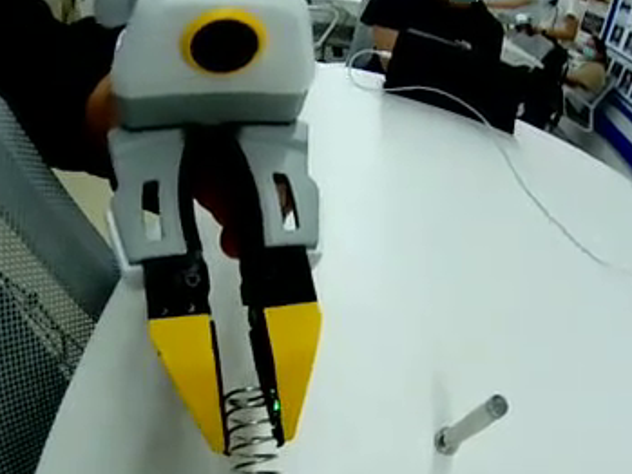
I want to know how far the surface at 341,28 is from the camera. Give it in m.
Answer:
roughly 1.899 m
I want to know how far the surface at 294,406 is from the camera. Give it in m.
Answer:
roughly 0.117 m
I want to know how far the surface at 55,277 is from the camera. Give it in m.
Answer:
roughly 0.208 m
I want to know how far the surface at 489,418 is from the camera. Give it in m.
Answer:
roughly 0.154 m
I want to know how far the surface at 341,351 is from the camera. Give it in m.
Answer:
roughly 0.228 m
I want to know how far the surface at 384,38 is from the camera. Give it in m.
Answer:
roughly 0.955 m
